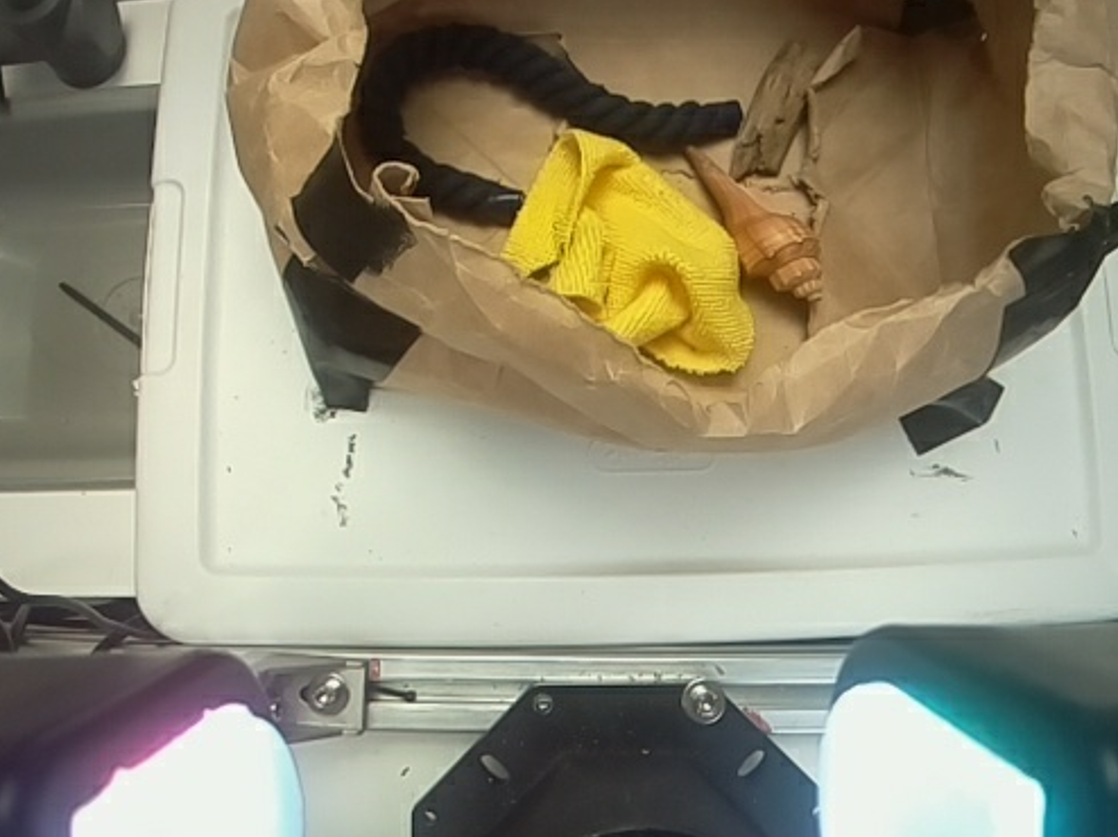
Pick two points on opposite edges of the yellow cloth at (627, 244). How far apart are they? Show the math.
True size: about 9.7 cm
Endpoints: (534, 182), (753, 328)
Size in the image = sqrt((753 - 534)^2 + (328 - 182)^2) = 263 px
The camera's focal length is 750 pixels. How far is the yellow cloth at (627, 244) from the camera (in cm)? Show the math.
Depth = focal length * true size / size in the image = 750 * 9.7 / 263 = 27.7 cm
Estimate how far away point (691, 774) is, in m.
0.24
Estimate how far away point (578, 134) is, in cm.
26.7
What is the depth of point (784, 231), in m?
0.26
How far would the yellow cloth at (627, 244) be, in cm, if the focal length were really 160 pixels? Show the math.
Depth = focal length * true size / size in the image = 160 * 9.7 / 263 = 5.9 cm
